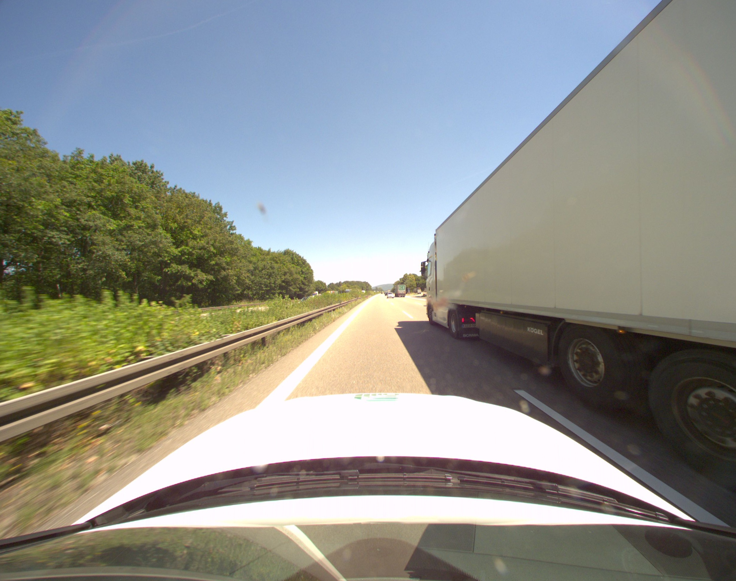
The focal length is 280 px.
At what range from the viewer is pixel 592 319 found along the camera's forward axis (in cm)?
320

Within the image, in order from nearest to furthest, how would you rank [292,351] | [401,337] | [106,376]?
[106,376] < [292,351] < [401,337]

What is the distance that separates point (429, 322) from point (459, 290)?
554cm

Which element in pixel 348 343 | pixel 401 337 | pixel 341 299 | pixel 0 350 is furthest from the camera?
pixel 341 299

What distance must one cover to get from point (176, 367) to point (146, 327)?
700mm

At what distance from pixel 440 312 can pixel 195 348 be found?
27.2ft

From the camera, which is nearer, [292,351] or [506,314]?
[506,314]

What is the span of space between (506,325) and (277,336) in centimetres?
663

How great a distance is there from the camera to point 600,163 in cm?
305

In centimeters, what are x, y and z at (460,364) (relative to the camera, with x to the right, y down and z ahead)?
(183, 156, 579)

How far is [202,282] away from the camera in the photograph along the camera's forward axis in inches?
1868

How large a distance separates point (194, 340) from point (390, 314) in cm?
1481

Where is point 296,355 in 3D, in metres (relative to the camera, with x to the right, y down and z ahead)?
(-1.88, 1.63, 6.79)

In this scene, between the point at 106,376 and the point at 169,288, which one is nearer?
the point at 106,376

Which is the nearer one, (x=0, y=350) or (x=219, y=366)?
(x=0, y=350)

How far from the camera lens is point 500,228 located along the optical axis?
18.0 ft

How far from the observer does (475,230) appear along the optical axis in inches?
269

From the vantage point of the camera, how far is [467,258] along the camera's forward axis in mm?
7364

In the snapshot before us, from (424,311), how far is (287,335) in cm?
1378

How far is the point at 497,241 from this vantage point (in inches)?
223

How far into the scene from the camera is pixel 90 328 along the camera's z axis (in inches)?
128

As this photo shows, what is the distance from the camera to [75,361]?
2.79m

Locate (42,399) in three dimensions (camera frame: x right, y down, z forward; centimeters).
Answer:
(-288, 95, 240)
